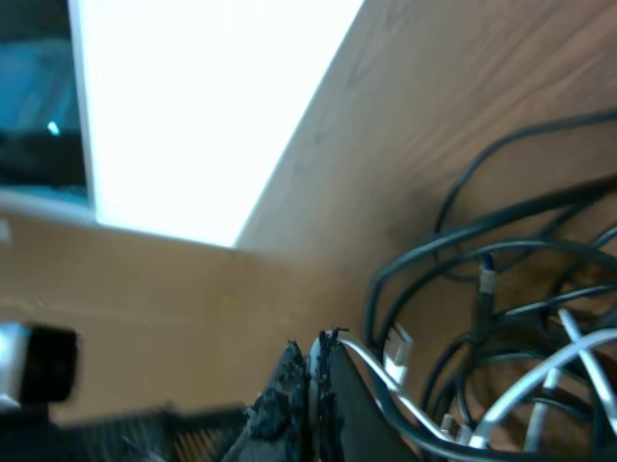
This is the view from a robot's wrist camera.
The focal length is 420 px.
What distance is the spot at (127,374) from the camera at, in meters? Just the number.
0.910
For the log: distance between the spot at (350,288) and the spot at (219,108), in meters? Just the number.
0.437
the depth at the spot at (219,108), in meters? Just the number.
0.703
